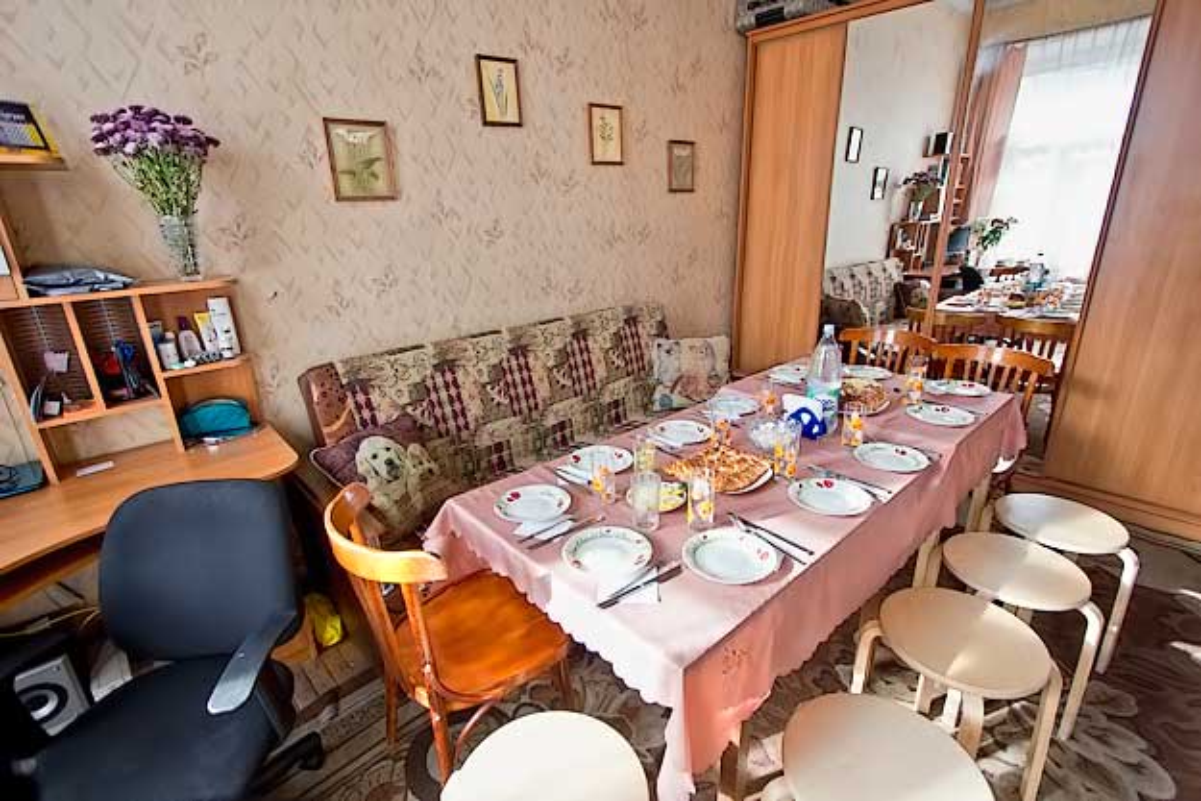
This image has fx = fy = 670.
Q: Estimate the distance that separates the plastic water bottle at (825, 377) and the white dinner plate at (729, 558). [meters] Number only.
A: 0.91
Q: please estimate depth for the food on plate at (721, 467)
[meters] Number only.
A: 1.70
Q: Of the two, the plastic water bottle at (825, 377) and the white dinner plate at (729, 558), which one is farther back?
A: plastic water bottle
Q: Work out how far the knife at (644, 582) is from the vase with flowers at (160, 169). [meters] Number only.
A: 1.68
